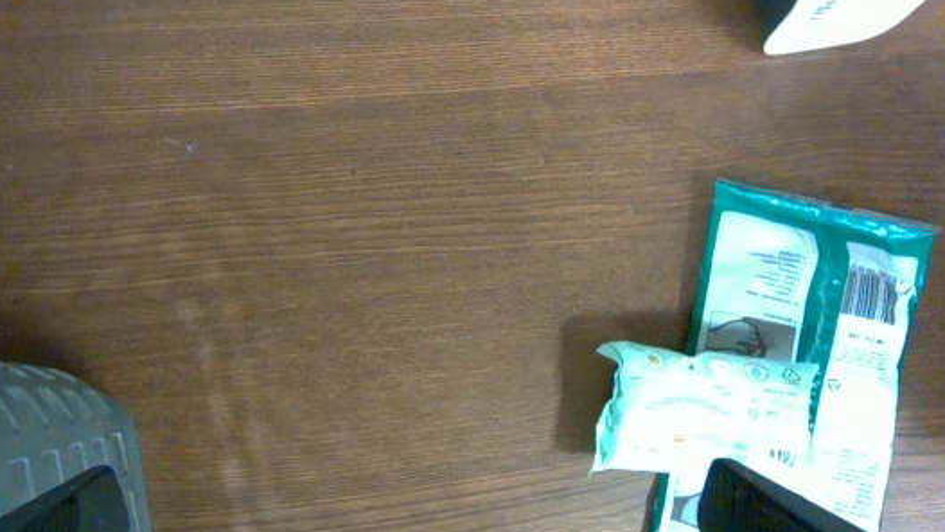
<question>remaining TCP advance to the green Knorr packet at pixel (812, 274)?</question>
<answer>25.4 centimetres</answer>
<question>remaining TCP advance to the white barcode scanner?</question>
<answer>30.8 centimetres</answer>
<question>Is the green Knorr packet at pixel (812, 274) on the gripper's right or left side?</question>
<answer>right</answer>
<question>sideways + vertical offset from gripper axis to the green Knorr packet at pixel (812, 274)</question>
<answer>right 24.4 centimetres, down 7.5 centimetres</answer>
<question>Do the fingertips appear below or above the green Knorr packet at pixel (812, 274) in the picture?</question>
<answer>below</answer>
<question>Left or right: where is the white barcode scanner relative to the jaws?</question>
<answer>right</answer>
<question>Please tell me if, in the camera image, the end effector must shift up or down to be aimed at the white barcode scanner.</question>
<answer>up</answer>
